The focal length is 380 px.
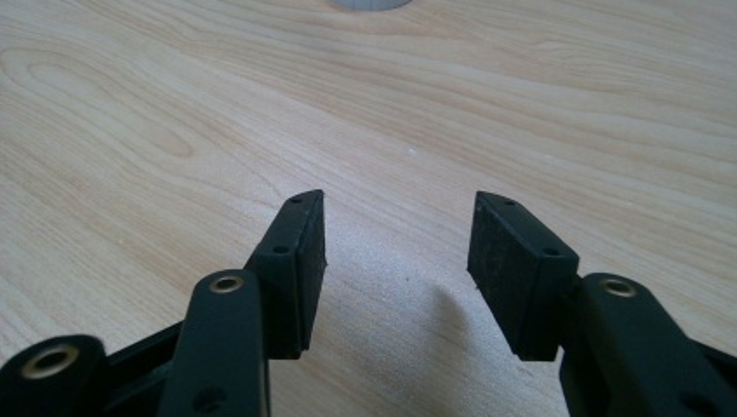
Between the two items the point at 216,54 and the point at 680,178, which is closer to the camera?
the point at 680,178

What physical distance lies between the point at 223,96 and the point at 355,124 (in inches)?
2.40

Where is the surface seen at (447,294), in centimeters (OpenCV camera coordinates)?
(2.5, 2.7, 11.7)

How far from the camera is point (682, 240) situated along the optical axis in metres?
0.131

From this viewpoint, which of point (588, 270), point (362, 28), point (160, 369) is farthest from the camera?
point (362, 28)

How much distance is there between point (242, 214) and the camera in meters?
0.132

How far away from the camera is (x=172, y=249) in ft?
0.403

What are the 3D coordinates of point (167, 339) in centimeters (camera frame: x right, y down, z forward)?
(-3.4, 2.2, 6.4)

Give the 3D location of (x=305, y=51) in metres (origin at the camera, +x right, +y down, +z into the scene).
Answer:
(-0.031, -0.078, 0.188)

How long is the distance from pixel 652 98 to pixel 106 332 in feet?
0.770

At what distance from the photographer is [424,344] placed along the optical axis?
108 millimetres

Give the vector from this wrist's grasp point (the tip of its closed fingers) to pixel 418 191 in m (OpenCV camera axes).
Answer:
(0.010, -0.013, 0.027)

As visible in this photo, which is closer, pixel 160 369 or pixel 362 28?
pixel 160 369

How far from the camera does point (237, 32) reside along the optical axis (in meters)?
0.195

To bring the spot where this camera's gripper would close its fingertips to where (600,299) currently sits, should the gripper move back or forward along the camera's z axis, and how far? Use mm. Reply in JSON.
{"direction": "back", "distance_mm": 50}

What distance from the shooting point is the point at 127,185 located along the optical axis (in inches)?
5.41

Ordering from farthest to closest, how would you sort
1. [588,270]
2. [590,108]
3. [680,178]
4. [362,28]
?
[362,28] → [590,108] → [680,178] → [588,270]

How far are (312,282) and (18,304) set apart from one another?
0.096m

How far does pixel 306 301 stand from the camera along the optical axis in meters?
0.076

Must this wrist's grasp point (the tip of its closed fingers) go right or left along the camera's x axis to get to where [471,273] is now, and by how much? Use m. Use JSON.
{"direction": "right", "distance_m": 0.024}

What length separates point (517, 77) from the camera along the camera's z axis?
0.593ft

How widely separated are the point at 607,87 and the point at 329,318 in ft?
0.552

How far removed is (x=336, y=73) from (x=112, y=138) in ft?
0.323

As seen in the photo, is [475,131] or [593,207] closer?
[593,207]

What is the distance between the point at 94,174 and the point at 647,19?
290mm

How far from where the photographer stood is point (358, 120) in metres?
0.160

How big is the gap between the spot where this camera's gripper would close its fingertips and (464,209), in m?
0.035
